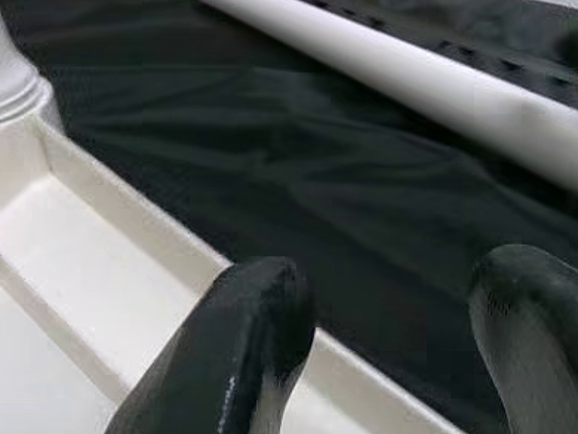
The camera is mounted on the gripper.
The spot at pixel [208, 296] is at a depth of 79 millimeters.
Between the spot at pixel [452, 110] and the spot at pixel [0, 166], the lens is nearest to the spot at pixel [0, 166].
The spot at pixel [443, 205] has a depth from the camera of 270 millimeters.
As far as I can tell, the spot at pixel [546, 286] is 76 millimeters from the camera.
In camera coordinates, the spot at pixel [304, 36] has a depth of 374 millimeters.
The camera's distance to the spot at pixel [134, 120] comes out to 323 millimeters.
